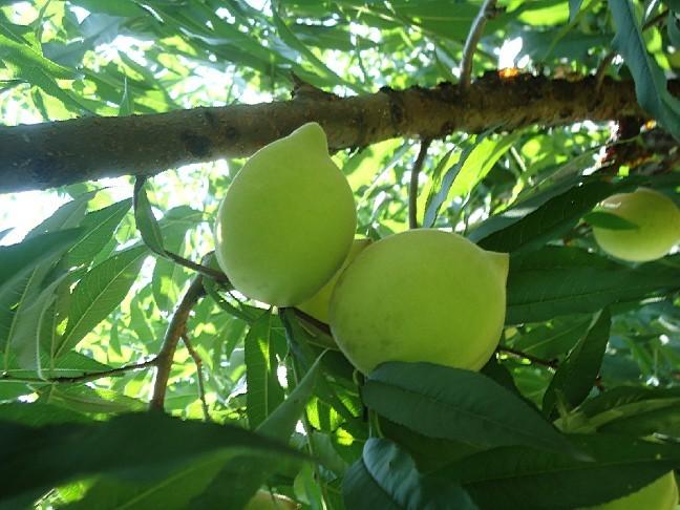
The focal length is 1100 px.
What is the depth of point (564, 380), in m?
0.42
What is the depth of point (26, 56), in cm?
50.1
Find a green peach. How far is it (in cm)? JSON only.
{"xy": [287, 219], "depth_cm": 38.4}
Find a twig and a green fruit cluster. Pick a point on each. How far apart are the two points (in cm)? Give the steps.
Twig: at (173, 341), depth: about 42.6 cm
Green fruit cluster: at (358, 276), depth: about 38.9 cm
Difference in the image plane: about 7.5 cm
Depth difference = 42.6 - 38.9 = 3.7 cm
Straight-line distance = sqrt(difference in the image plane^2 + depth difference^2) = sqrt(7.5^2 + 3.7^2) = 8.4 cm
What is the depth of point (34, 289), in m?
0.42
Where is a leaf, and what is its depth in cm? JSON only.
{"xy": [458, 406], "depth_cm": 32.6}
